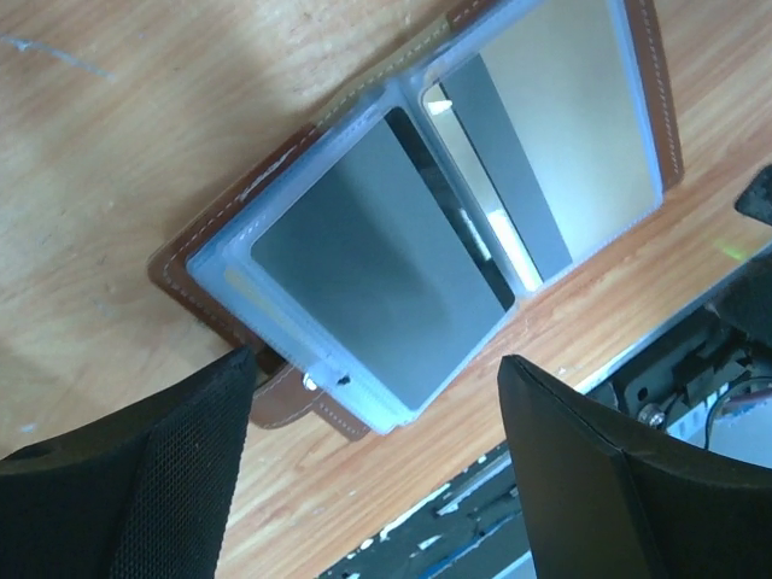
Question: depth from camera for the card holder at (357, 264)
Roughly is fine. Tell me briefly.
Answer: The card holder at (357, 264) is at a depth of 14 centimetres.

Question: aligned with the card holder at (357, 264) within 4.8 centimetres? Answer yes or no.
Answer: yes

